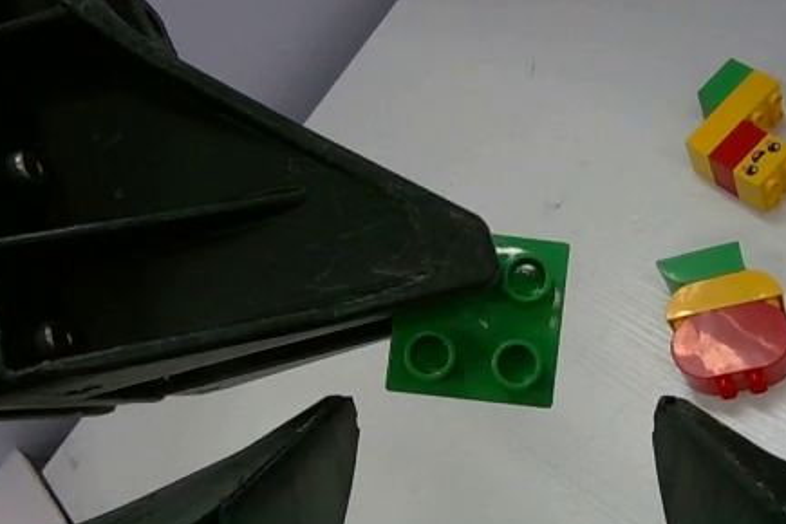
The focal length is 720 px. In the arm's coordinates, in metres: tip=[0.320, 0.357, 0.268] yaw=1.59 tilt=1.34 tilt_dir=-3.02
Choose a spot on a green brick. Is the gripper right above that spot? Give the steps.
Green brick: at (485, 344)
Where the gripper would land: (501, 413)
Gap right in the picture ~ 0.006 m, after correcting for the viewing angle (in raw pixels, the point is left of the landing spot)
Gap up in the picture ~ 0.007 m
Picture right, in the arm's axes = (cos(yaw), sin(yaw)) = (cos(1.59), sin(1.59)) = (-0.019, 1.000)
Picture up, in the arm's axes = (-sin(yaw), cos(yaw)) = (-1.000, -0.019)
Move = gap right * picture right + gap up * picture up = 0.006 * (-0.019, 1.000) + 0.007 * (-1.000, -0.019) = (-0.007, 0.006) m
Goal = tip + move = (0.320, 0.357) + (-0.007, 0.006) = (0.313, 0.363) m
Distance to move = sqrt((-0.007)**2 + 0.006**2) = 0.009 m
Lined up (within 0.02 m)? 0.009 < 0.02, so yes
